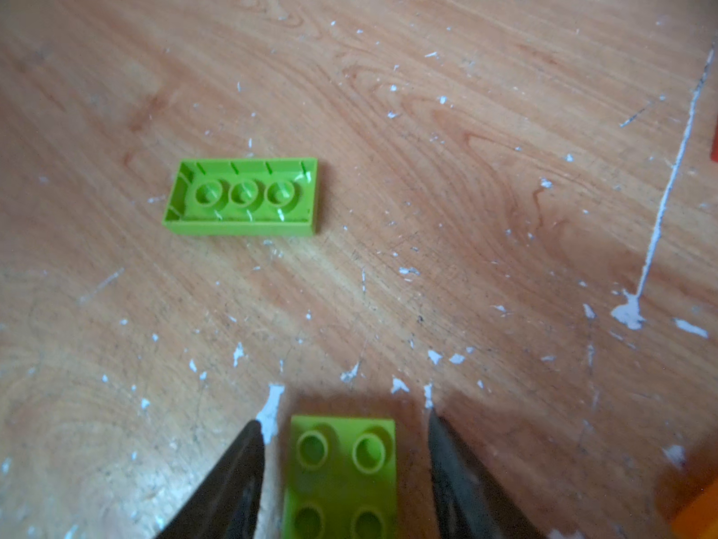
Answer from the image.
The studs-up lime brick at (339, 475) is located 12 mm from the end effector's fingertips.
